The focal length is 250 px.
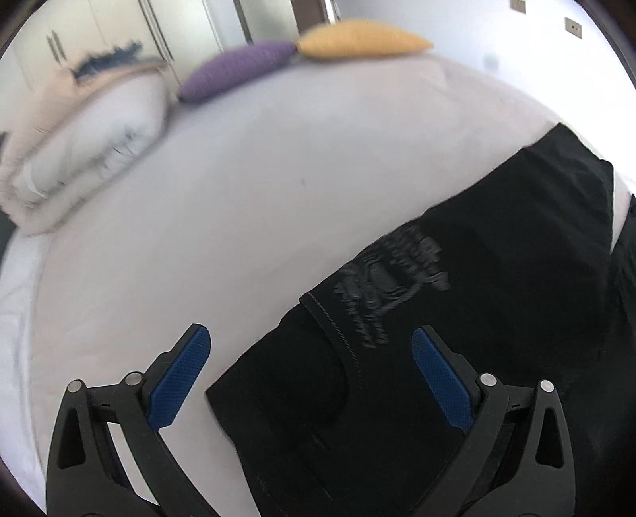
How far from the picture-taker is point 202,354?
0.097 m

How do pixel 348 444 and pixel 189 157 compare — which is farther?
pixel 189 157

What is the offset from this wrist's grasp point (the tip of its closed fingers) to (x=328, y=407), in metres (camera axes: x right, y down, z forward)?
(0.010, 0.079, 0.036)

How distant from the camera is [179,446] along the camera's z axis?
0.152m

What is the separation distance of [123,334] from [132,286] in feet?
0.218

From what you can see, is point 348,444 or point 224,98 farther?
point 224,98

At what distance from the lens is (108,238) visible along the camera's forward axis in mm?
331

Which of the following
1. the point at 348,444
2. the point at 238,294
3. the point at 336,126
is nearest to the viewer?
the point at 348,444

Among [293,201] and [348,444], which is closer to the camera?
[348,444]

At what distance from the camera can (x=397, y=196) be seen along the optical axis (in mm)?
258

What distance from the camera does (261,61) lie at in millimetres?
584

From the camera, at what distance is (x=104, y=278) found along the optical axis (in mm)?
281

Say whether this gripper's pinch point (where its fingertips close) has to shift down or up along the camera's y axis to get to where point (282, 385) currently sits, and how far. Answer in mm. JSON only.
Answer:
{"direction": "down", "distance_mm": 64}

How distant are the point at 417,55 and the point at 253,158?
2.337 feet

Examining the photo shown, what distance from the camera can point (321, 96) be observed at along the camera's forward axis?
1.432 feet

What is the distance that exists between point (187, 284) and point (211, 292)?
3.6 centimetres

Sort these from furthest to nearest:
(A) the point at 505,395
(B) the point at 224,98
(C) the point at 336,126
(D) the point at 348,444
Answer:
(B) the point at 224,98, (C) the point at 336,126, (D) the point at 348,444, (A) the point at 505,395

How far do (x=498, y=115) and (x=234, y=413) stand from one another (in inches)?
24.06

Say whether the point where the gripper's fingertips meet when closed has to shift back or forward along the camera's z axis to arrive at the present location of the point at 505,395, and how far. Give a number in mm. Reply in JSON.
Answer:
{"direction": "back", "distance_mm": 80}

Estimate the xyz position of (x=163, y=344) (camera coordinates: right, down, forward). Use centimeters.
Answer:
(-15.6, 9.0, 21.1)

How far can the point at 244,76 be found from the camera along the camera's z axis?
0.604 metres

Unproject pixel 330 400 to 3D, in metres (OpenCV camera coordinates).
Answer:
(0.011, 0.109, 0.168)

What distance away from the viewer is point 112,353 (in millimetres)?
212

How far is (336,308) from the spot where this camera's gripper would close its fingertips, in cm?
6.8

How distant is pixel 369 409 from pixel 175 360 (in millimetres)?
143

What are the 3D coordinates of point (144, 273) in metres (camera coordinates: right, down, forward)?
(-0.223, 0.020, 0.268)

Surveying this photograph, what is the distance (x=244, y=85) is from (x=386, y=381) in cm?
81.8
